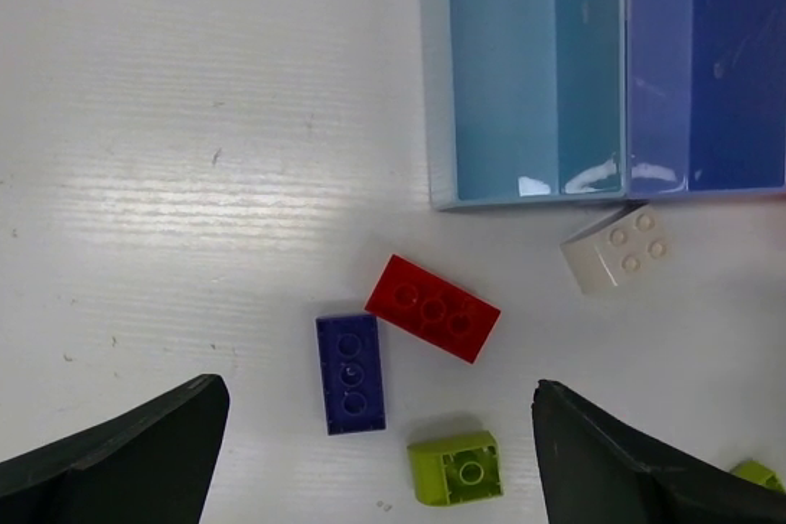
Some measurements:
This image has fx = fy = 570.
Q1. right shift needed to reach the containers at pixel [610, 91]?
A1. yep

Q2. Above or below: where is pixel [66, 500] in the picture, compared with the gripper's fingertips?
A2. below

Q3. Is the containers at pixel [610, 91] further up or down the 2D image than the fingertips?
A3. up

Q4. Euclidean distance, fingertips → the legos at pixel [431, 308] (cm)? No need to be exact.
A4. around 14 centimetres

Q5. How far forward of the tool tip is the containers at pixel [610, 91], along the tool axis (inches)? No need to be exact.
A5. around 6 inches

